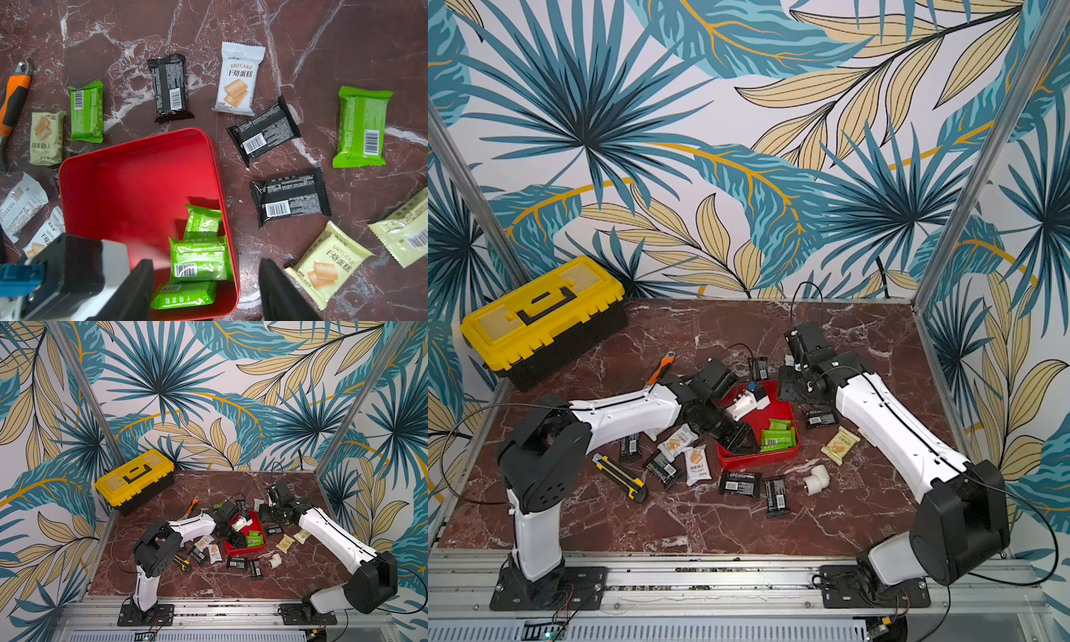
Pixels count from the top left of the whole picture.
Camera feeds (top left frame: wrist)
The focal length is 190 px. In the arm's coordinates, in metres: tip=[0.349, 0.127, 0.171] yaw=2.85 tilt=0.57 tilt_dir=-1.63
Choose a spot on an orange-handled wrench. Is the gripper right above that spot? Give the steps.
Orange-handled wrench: at (6, 116)
Going straight down, the gripper lands at: (222, 215)
Gap right in the image: about -0.336 m
Gap up in the image: about 0.127 m
Image right, in the arm's axes = (cos(yaw), sin(yaw)) = (cos(2.85), sin(2.85)) = (-0.958, 0.287)
Image up, in the arm's axes = (-sin(yaw), cos(yaw)) = (-0.287, -0.958)
Move = gap right * image right + gap up * image up = -0.336 * (-0.958, 0.287) + 0.127 * (-0.287, -0.958) = (0.285, -0.218) m
Target = tip + move = (0.349, 0.127) + (0.285, -0.218) = (0.634, -0.091) m
Length of the move = sqrt(0.285^2 + (-0.218)^2) = 0.359 m
Lined up (within 0.02 m)? 0.359 >= 0.02, so no
